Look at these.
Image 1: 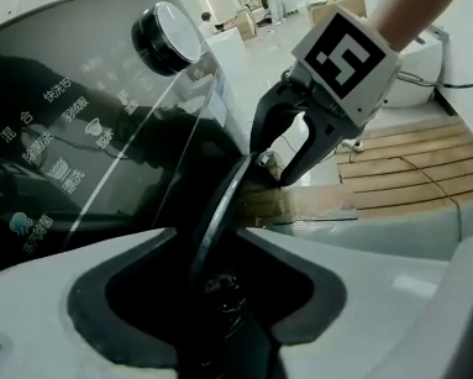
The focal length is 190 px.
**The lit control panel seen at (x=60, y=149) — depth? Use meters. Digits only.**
0.062

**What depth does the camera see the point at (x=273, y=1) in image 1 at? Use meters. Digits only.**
2.903

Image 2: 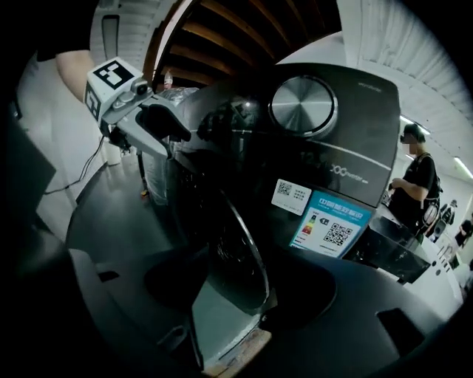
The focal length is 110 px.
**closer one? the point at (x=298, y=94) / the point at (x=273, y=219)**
point at (x=298, y=94)

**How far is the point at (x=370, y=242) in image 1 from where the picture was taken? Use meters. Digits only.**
0.662

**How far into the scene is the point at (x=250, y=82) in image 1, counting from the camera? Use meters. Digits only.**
2.296

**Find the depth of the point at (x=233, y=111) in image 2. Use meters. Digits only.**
0.145

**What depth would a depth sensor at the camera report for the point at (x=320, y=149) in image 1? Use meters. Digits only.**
0.201

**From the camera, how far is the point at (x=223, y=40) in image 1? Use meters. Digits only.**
2.228

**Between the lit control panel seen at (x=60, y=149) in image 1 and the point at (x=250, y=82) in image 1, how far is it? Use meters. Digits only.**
2.680

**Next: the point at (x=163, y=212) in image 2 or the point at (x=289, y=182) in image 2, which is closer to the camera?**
point at (x=289, y=182) in image 2

